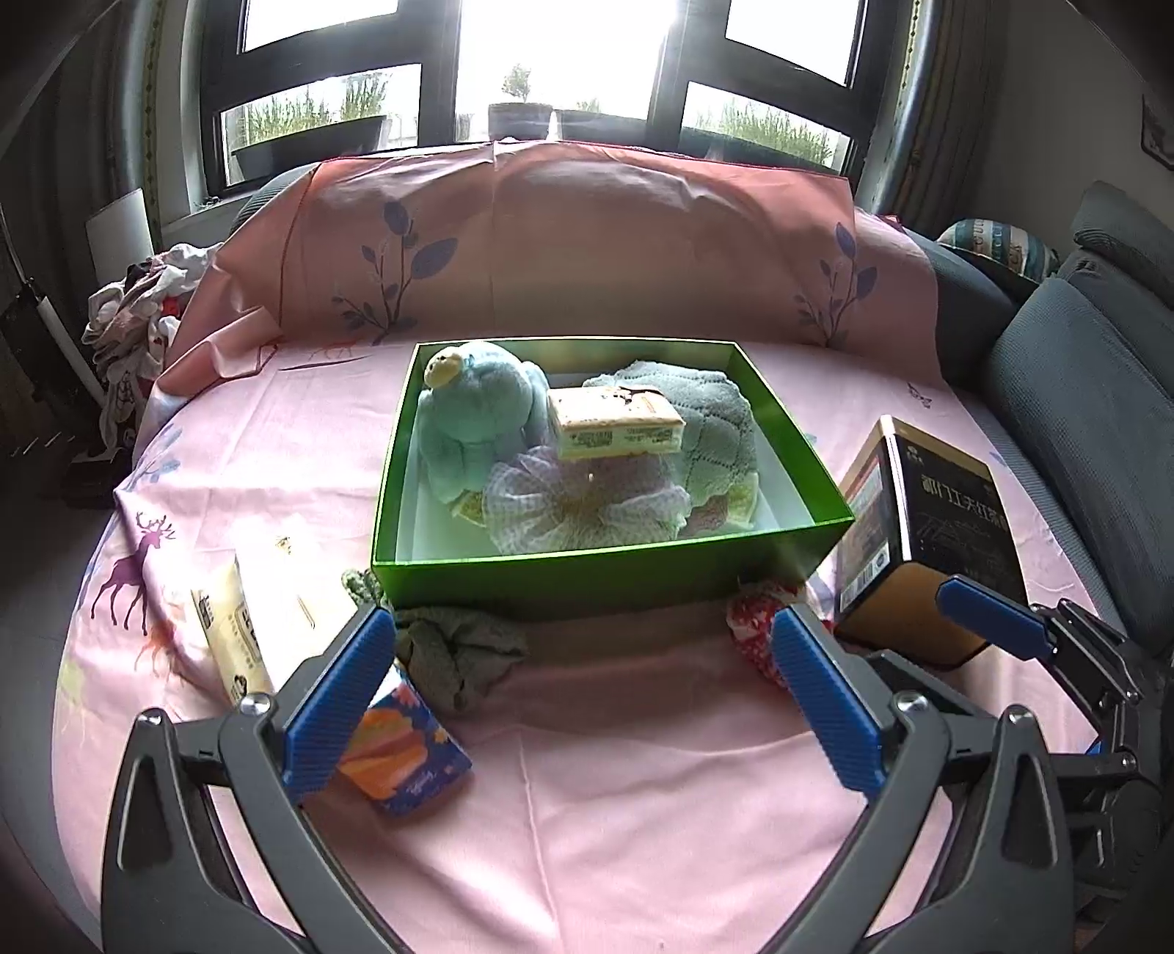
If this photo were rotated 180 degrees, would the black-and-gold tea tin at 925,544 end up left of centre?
yes
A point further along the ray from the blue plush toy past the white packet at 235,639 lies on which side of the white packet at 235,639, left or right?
left
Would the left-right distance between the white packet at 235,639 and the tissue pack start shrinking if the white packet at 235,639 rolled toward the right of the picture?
yes
